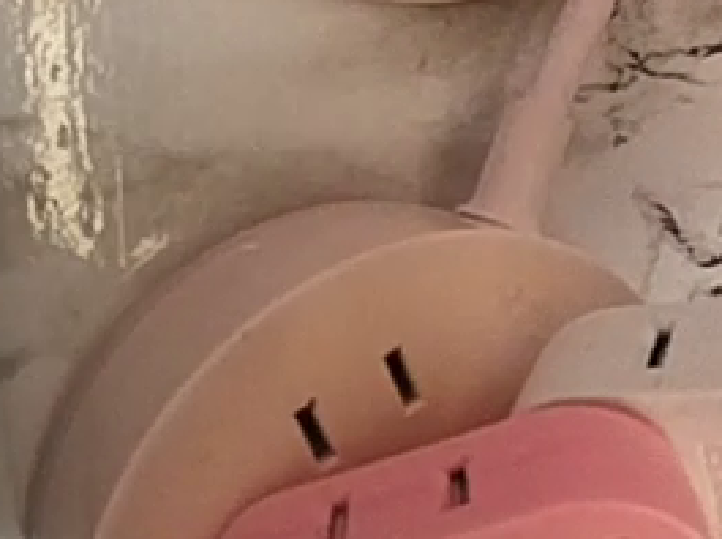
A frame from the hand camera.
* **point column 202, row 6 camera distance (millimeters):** 127
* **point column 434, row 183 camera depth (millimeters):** 146
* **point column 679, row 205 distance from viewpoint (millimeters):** 168
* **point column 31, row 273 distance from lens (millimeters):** 122
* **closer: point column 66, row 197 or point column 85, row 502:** point column 85, row 502
